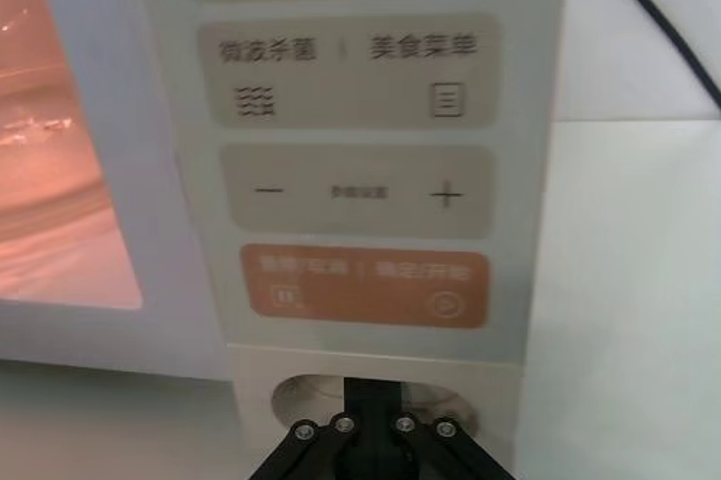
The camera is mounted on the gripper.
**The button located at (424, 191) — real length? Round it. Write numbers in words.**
Two inches.

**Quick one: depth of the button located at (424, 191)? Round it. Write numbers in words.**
Five inches.

